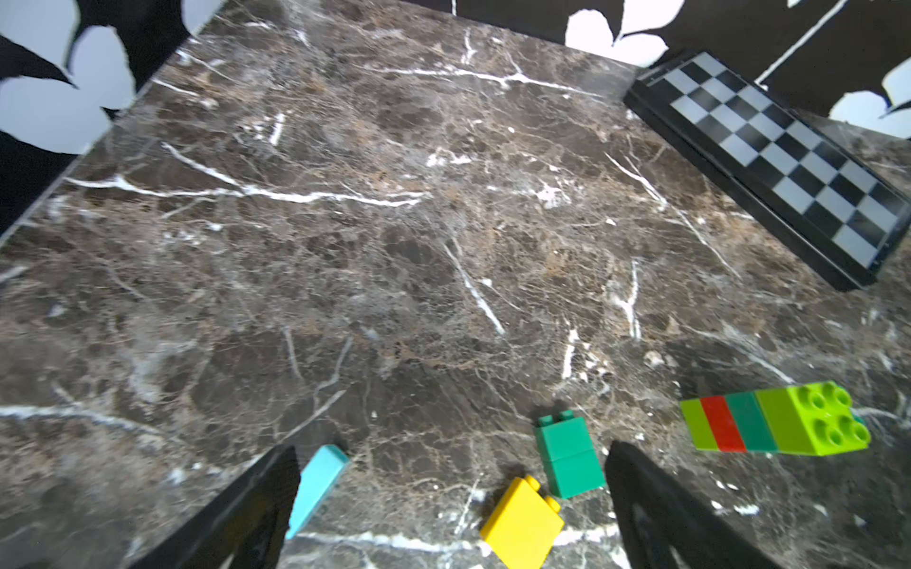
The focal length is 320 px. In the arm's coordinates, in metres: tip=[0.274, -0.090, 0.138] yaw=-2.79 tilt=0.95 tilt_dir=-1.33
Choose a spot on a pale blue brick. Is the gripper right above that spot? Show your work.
Pale blue brick: at (316, 484)
Where the gripper would land: (419, 454)
Gap right in the picture ≈ -0.056 m
Gap up in the picture ≈ -0.013 m
Picture right, in the arm's axes = (cos(yaw), sin(yaw)) = (cos(-2.79), sin(-2.79)) = (-0.939, -0.344)
Picture up, in the arm's axes = (-sin(yaw), cos(yaw)) = (0.344, -0.939)
Move = gap right · picture right + gap up · picture up = -0.056 · (-0.939, -0.344) + (-0.013) · (0.344, -0.939) = (0.048, 0.031) m
Goal = tip + move = (0.274, -0.090) + (0.048, 0.031) = (0.322, -0.059) m
Length of the move = √(0.048² + 0.031²) = 0.057 m
Lined up (within 0.02 m)? 0.057 ≥ 0.02, so no
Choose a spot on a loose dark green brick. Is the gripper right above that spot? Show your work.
Loose dark green brick: at (570, 456)
Where the gripper would land: (419, 454)
Gap right in the picture ≈ 0.095 m
Gap up in the picture ≈ -0.002 m
Picture right, in the arm's axes = (cos(yaw), sin(yaw)) = (cos(-2.79), sin(-2.79)) = (-0.939, -0.344)
Picture up, in the arm's axes = (-sin(yaw), cos(yaw)) = (0.344, -0.939)
Move = gap right · picture right + gap up · picture up = 0.095 · (-0.939, -0.344) + (-0.002) · (0.344, -0.939) = (-0.090, -0.031) m
Goal = tip + move = (0.274, -0.090) + (-0.090, -0.031) = (0.184, -0.121) m
Length of the move = √((-0.090)² + (-0.031)²) = 0.095 m
Lined up (within 0.02 m)? 0.095 ≥ 0.02, so no
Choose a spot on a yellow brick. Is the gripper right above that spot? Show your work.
Yellow brick: at (523, 525)
Where the gripper would land: (419, 454)
Gap right in the picture ≈ 0.061 m
Gap up in the picture ≈ -0.035 m
Picture right, in the arm's axes = (cos(yaw), sin(yaw)) = (cos(-2.79), sin(-2.79)) = (-0.939, -0.344)
Picture up, in the arm's axes = (-sin(yaw), cos(yaw)) = (0.344, -0.939)
Move = gap right · picture right + gap up · picture up = 0.061 · (-0.939, -0.344) + (-0.035) · (0.344, -0.939) = (-0.069, 0.012) m
Goal = tip + move = (0.274, -0.090) + (-0.069, 0.012) = (0.205, -0.078) m
Length of the move = √((-0.069)² + 0.012²) = 0.070 m
Lined up (within 0.02 m)? 0.070 ≥ 0.02, so no
